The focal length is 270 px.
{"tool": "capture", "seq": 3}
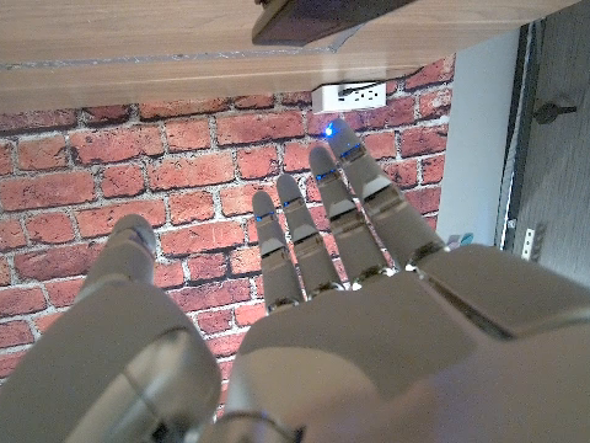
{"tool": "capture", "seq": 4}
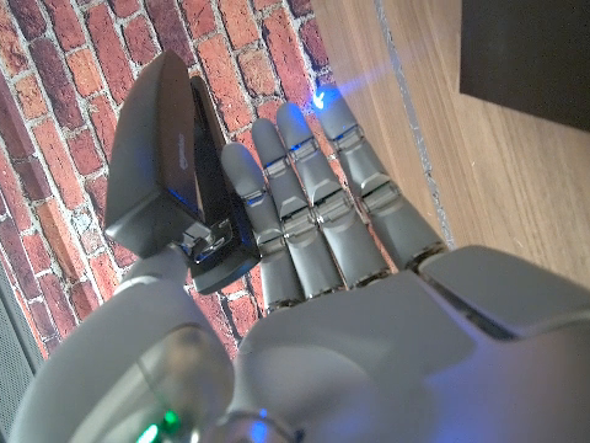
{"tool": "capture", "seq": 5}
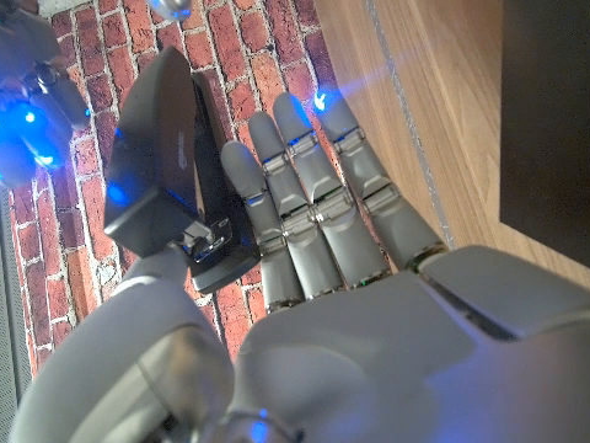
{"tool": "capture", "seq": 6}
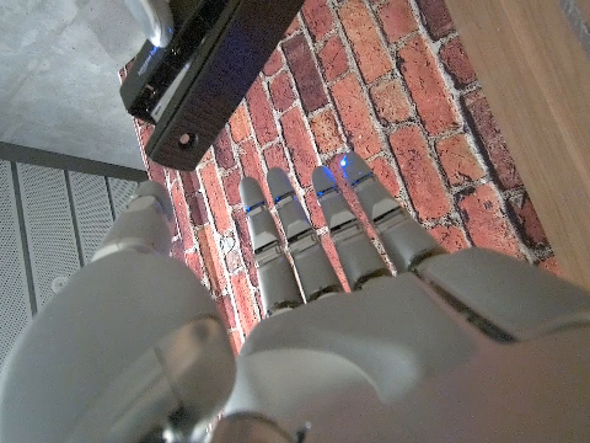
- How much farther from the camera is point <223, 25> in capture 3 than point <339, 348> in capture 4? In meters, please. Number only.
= 0.179
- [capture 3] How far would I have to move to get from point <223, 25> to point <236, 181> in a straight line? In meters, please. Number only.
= 0.353
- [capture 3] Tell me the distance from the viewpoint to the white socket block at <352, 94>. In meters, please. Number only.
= 0.551
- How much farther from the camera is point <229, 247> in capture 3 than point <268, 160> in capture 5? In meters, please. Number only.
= 0.483
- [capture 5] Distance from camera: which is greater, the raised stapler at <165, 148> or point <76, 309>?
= point <76, 309>
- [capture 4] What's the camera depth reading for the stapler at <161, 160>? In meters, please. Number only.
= 0.090
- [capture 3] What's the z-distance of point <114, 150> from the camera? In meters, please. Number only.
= 0.525
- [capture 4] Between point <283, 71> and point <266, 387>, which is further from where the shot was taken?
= point <283, 71>
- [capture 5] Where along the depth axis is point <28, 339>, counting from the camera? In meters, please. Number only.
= 0.605
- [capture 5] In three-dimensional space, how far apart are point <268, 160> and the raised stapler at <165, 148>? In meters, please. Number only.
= 0.047
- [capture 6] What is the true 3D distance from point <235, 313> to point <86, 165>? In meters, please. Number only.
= 1.226
